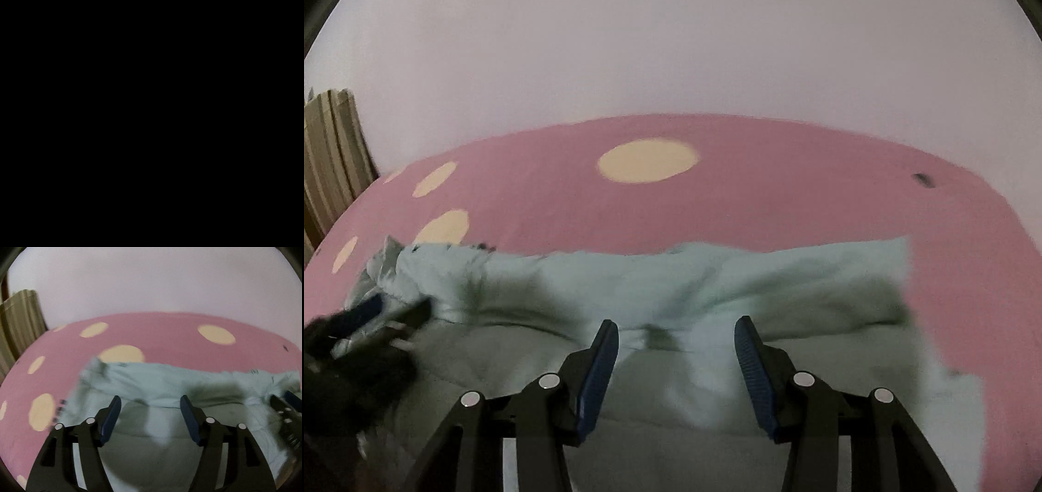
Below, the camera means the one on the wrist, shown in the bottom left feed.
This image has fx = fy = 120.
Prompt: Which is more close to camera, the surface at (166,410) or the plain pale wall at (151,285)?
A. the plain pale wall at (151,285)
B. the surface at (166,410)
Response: B

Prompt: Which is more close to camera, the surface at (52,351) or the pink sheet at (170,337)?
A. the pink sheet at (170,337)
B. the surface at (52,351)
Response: A

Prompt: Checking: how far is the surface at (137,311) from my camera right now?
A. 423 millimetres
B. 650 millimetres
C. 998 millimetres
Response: A

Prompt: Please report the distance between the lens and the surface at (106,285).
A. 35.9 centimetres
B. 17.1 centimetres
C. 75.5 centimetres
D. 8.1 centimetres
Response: A

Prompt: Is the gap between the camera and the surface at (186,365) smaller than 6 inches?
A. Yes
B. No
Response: B

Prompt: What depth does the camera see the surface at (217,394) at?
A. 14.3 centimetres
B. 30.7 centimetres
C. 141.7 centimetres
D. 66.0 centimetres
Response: A

